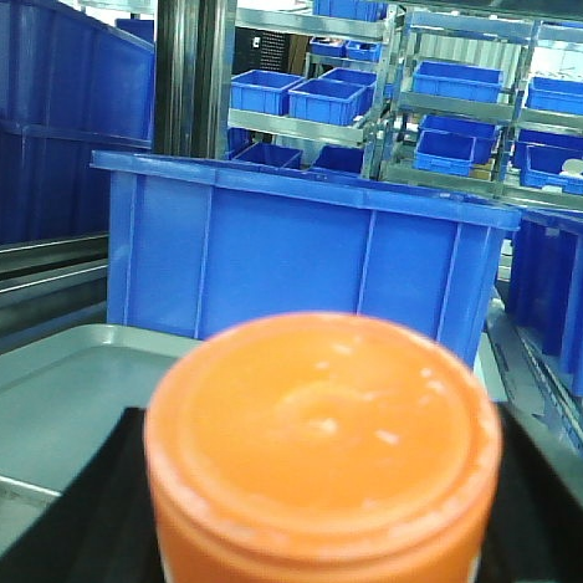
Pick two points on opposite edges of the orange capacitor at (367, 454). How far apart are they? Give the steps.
Actual size ≈ 4.6 cm
Edge pixels: (146, 454), (501, 454)
Size in the image = 501 − 146 = 355 px
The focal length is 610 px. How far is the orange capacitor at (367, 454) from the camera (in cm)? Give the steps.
Depth = focal length × actual size / size in the image = 610 × 4.6 / 355 = 7.9 cm
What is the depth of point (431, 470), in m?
0.075
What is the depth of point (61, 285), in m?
0.647
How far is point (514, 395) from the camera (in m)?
0.527
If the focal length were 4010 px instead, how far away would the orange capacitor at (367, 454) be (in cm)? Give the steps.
Depth = focal length × actual size / size in the image = 4010 × 4.6 / 355 = 52.0 cm
